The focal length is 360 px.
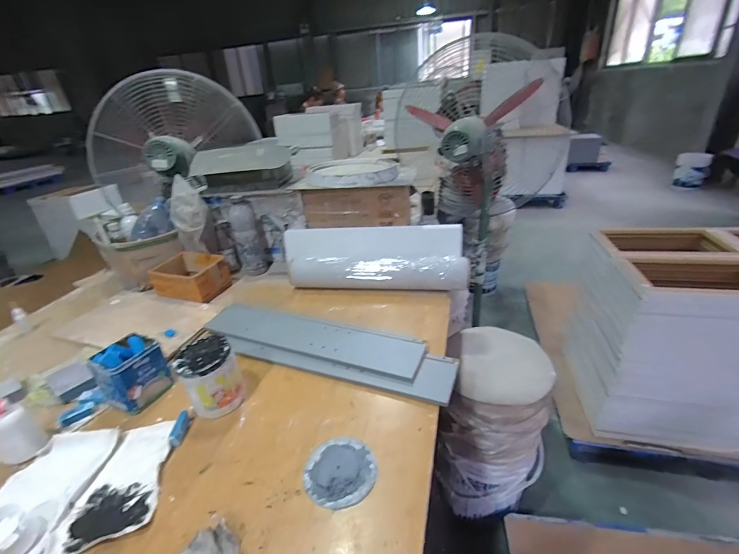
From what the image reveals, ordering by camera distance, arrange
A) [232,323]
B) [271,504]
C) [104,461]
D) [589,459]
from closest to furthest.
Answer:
[271,504]
[104,461]
[232,323]
[589,459]

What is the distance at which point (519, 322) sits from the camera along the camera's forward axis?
229.5 cm

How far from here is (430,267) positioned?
0.974 meters

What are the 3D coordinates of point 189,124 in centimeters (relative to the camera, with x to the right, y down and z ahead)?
(-71.0, -60.0, 141.6)

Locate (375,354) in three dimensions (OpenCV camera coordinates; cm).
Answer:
(1.3, 16.5, 76.1)

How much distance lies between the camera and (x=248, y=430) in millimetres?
647

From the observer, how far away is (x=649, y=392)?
118.7cm

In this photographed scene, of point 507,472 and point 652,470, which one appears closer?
point 507,472

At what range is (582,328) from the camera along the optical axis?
1.394 meters

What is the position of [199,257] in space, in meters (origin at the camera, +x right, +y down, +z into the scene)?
(-0.555, -0.062, 1.169)

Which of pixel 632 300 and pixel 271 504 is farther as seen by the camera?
pixel 632 300

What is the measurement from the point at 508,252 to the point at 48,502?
221.7 centimetres

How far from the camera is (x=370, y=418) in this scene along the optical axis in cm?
65.9

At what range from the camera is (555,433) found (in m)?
1.387

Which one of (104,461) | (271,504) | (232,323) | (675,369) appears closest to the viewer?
(271,504)

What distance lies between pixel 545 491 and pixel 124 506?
1.264 meters

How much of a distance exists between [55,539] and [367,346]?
0.562m

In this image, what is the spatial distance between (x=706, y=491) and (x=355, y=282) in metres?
1.393

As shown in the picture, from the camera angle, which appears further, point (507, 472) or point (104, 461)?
point (507, 472)

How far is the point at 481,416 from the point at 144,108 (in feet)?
5.311

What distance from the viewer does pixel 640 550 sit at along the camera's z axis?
3.134 ft

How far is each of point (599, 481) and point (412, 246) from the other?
110.3 cm

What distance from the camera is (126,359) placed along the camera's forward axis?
69.0 centimetres
